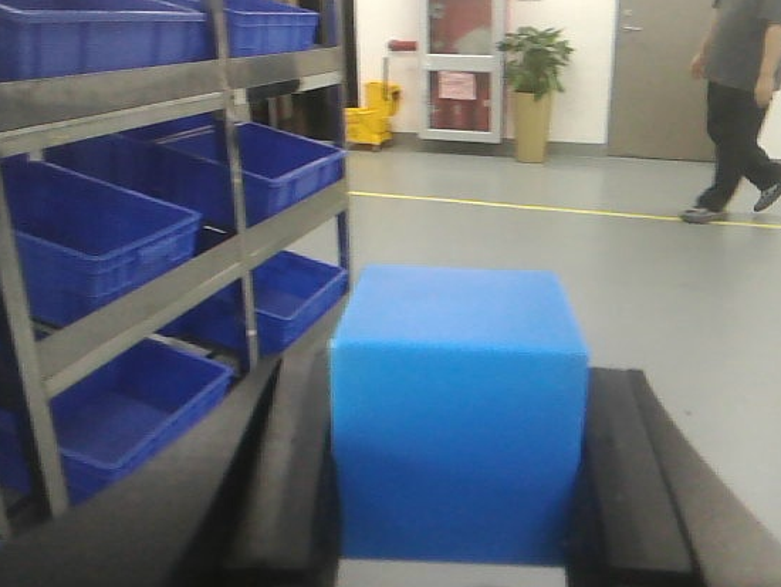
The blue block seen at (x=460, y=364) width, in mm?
roughly 34 mm
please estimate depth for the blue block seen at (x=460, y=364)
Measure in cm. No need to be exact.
roughly 9 cm
